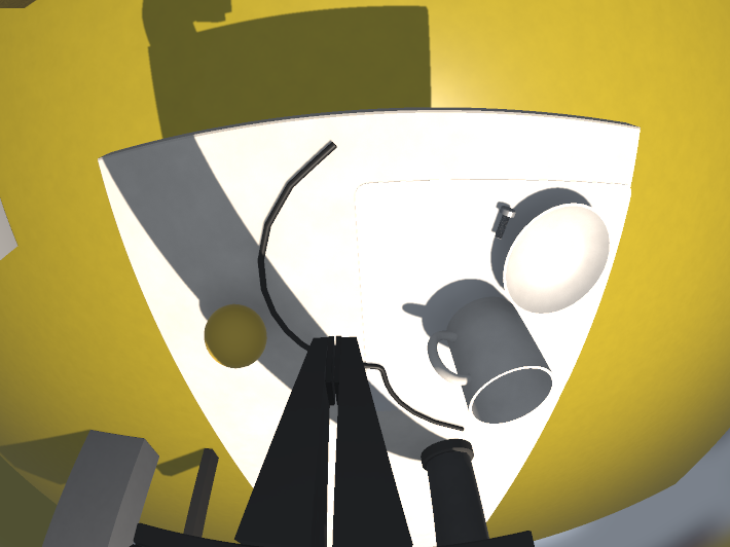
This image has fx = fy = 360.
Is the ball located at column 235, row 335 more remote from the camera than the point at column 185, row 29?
no
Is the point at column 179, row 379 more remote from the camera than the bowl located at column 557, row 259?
yes
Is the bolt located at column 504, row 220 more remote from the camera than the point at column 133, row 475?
no
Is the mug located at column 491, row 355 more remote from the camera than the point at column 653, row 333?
no
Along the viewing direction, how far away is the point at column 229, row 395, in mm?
451 mm
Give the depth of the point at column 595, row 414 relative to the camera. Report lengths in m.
1.69 m
